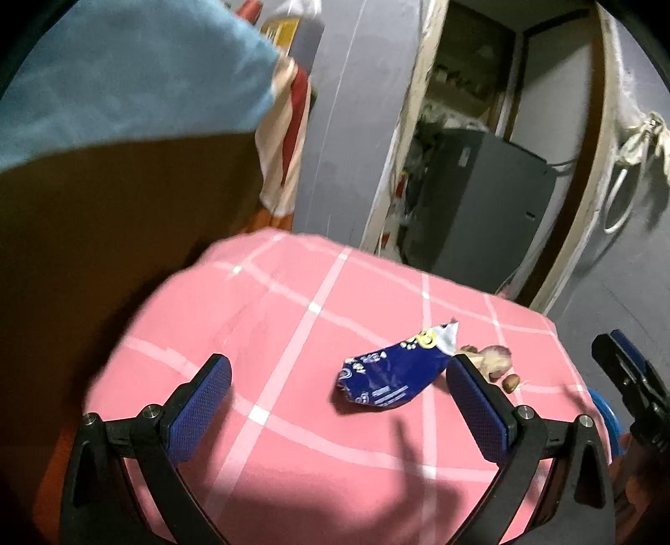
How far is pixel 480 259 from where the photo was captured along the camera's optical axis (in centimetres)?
106.5

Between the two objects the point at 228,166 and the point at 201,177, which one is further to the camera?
the point at 228,166

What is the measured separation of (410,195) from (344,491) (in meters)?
1.61

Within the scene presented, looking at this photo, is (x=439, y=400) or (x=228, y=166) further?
(x=228, y=166)

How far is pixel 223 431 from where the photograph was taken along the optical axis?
0.10 m

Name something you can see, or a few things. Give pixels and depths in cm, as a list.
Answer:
- blue snack wrapper [394,373]: 16.8 cm
- pink checked cloth [293,302]: 19.8 cm

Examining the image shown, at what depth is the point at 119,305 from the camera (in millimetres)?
134

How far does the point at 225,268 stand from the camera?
7.69 inches

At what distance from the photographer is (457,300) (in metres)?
0.30

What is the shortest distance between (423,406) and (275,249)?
19.2 centimetres

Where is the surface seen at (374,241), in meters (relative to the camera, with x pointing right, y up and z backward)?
(0.106, 0.112, -0.697)

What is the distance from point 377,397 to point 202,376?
0.10 meters

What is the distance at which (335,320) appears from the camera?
201 millimetres

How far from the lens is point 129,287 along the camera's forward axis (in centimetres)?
14.2

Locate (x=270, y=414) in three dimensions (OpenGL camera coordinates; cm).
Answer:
(-3.5, -7.1, -12.1)

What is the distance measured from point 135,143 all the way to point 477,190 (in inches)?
43.29

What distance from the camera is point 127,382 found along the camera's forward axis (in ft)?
0.33

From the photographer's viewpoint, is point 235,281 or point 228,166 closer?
point 235,281
